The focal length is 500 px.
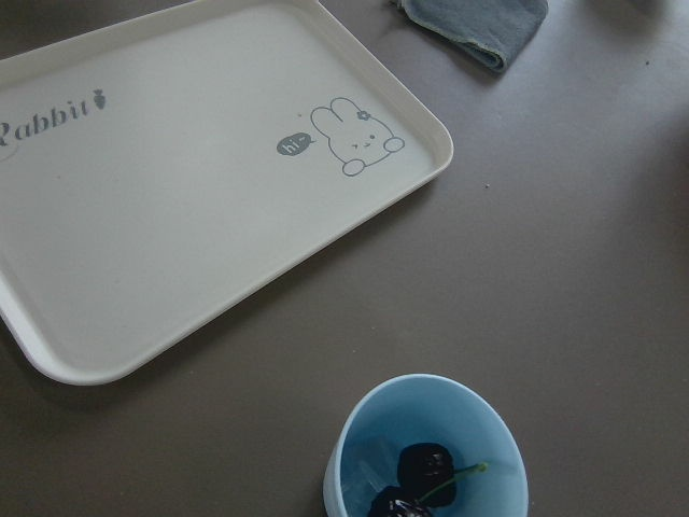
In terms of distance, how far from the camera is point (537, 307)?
0.344 meters

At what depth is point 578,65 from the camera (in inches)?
19.29

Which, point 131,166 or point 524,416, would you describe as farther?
point 131,166

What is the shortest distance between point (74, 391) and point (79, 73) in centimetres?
22.8

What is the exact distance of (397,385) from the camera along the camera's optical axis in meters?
0.226

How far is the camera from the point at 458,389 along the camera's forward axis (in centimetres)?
22.7

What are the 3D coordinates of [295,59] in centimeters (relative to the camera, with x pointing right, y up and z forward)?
(-4.0, 16.4, 40.7)

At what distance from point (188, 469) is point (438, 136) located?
0.952ft

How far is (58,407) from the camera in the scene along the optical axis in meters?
0.254

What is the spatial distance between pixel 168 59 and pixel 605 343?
37.6 cm

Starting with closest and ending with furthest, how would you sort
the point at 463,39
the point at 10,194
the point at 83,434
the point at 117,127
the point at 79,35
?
the point at 83,434
the point at 10,194
the point at 117,127
the point at 79,35
the point at 463,39

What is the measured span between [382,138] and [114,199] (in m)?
0.196

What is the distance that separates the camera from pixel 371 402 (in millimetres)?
229

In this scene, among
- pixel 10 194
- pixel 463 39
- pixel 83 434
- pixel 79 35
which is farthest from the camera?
pixel 463 39

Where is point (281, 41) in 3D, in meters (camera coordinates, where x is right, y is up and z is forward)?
(-0.052, 0.182, 0.414)

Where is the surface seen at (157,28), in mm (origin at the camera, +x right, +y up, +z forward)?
(-146, 182, 390)

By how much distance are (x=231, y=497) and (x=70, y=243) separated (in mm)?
172

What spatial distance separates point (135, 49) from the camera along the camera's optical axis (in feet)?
1.237

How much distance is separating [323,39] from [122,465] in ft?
1.156

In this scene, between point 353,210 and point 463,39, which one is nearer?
point 353,210

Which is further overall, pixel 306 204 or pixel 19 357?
pixel 306 204

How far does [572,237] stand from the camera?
1.251 ft

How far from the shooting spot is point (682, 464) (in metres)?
0.311
